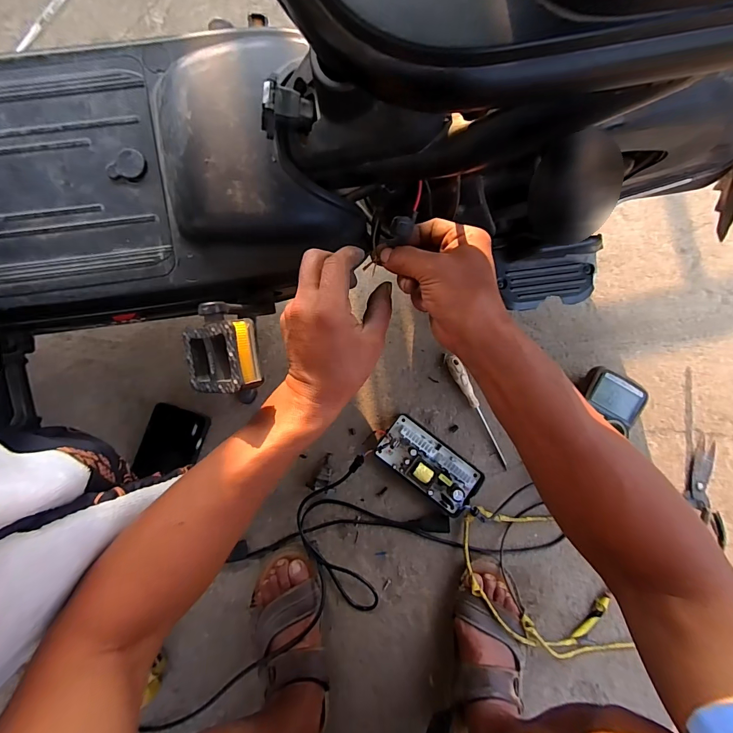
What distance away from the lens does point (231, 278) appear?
1.257 ft

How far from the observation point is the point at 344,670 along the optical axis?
0.581 metres

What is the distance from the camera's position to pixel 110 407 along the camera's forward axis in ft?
2.059

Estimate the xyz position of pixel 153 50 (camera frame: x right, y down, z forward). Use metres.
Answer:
(-0.200, -0.297, 0.346)

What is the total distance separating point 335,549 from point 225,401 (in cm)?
30.0

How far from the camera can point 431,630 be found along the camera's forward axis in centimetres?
58.7

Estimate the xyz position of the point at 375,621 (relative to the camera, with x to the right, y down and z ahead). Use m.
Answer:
(0.015, 0.391, 0.585)

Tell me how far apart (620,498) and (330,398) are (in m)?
0.239

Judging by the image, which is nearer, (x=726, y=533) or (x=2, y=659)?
(x=2, y=659)

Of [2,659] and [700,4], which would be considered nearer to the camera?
[700,4]

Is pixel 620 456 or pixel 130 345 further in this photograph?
pixel 130 345

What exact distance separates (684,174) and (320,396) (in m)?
0.442

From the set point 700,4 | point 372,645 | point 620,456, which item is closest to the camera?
point 700,4

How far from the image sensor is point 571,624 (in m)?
0.584

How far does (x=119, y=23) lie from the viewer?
717 mm

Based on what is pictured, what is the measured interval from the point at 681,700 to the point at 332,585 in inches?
18.04

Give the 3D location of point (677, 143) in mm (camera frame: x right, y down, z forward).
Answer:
(278, -200, 331)

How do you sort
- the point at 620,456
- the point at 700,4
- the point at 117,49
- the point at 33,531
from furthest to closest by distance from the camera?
the point at 117,49 > the point at 620,456 > the point at 33,531 > the point at 700,4

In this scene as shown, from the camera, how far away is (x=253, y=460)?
0.304 meters

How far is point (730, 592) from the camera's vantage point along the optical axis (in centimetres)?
26.6

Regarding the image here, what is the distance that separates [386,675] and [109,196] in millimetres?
725

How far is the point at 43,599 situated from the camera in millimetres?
260

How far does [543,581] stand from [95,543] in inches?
24.10
